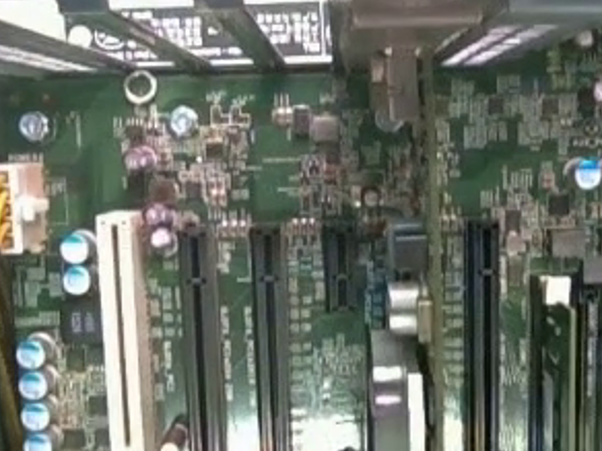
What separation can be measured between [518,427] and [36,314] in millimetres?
145

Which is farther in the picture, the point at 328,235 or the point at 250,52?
the point at 328,235

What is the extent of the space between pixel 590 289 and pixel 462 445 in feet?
0.20

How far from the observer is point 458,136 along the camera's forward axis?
0.23m

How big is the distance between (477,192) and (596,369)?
0.06 metres

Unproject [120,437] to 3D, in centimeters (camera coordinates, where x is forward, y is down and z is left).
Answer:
(23.1, 5.9, 5.0)

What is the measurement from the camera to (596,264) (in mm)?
215

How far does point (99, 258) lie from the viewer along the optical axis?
0.23 metres

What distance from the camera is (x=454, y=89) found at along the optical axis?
0.23 m

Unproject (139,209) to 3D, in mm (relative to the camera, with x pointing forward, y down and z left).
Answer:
(236, -5, 45)

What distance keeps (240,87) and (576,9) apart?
0.413 feet

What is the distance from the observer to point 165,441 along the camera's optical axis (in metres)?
0.24

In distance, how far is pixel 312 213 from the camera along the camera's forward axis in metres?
0.23

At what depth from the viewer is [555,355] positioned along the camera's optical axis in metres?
0.23

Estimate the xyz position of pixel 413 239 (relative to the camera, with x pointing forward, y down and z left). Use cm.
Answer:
(18.0, 0.3, -2.5)

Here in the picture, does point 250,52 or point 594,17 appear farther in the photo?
point 250,52

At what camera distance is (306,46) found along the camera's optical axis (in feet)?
0.62

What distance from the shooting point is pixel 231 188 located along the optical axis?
235 millimetres

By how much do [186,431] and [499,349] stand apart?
95 millimetres

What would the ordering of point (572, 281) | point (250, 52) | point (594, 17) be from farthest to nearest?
point (572, 281) → point (250, 52) → point (594, 17)

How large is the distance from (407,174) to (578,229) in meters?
0.05

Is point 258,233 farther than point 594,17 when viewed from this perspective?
Yes

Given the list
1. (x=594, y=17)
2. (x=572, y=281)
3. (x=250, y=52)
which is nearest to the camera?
(x=594, y=17)
